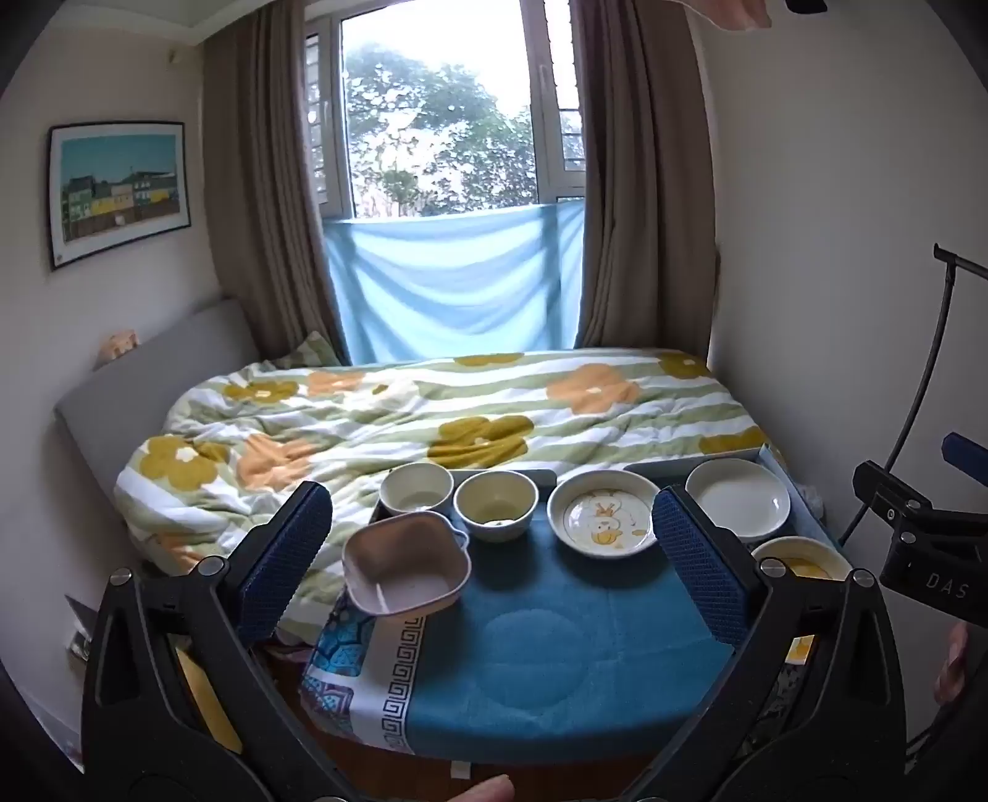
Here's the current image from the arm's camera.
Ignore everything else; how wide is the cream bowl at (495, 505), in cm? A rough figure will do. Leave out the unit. 11
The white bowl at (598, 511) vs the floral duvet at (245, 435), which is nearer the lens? white bowl
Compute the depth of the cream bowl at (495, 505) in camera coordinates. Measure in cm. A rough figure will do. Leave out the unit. 54
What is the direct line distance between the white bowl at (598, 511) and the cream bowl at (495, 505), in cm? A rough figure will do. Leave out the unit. 15
